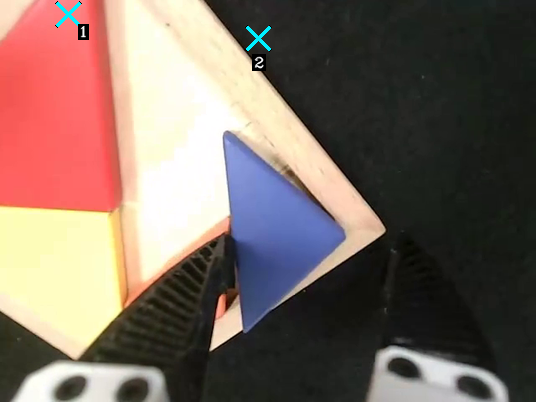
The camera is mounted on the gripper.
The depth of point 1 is 0.097 m.
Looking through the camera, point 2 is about 0.107 m away.
